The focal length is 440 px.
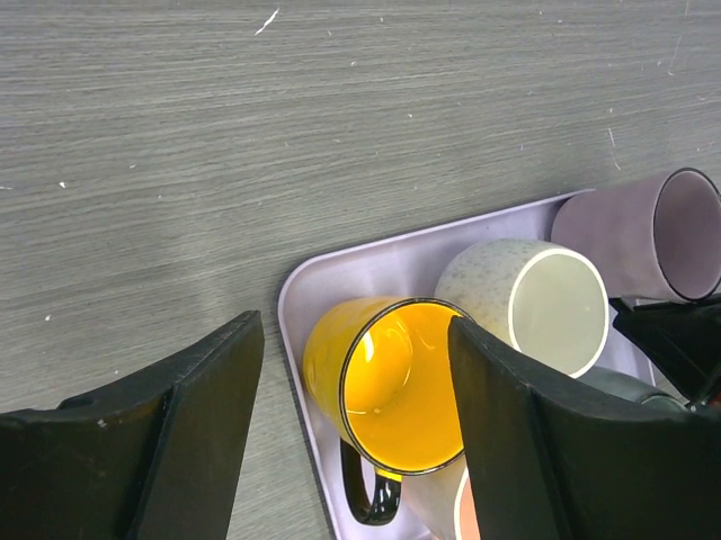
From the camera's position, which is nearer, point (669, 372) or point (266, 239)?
point (266, 239)

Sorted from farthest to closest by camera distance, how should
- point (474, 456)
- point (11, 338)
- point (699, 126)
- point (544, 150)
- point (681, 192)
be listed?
point (699, 126) → point (544, 150) → point (681, 192) → point (11, 338) → point (474, 456)

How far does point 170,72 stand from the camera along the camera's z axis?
260 mm

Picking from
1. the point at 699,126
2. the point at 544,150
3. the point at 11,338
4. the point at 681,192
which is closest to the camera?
the point at 11,338

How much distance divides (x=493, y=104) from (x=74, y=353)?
33.4 centimetres

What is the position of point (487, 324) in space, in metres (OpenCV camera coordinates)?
(0.072, 0.030, 0.251)

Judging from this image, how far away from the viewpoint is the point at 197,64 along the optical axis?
0.27m

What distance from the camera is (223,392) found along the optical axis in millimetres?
107

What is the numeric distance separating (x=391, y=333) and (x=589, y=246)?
161 millimetres

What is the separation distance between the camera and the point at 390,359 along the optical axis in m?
0.29

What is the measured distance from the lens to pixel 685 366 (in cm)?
30.5

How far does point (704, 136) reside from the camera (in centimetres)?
44.5

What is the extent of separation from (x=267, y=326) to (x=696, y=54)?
0.50 m

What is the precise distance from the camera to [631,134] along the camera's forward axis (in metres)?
0.41

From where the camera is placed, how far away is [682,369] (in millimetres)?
307

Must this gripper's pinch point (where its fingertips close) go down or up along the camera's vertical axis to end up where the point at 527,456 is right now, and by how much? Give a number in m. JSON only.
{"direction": "down", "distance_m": 0.017}

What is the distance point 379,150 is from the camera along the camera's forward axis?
309mm

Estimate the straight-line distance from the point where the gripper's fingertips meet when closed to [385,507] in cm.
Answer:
12.7

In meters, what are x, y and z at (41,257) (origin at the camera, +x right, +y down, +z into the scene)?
(-0.171, -0.008, 0.234)

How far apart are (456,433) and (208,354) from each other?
0.555 feet

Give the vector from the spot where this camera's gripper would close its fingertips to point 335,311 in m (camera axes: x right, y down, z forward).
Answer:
(-0.014, 0.007, 0.123)

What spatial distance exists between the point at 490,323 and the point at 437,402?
0.06m

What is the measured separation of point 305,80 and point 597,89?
0.27m

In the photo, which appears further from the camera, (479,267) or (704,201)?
(704,201)

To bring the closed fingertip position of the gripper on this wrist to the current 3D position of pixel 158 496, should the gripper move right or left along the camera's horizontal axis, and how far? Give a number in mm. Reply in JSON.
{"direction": "left", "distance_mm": 32}

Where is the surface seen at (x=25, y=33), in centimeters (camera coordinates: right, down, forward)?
(-17.9, -12.8, 23.4)

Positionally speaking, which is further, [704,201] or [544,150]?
[544,150]
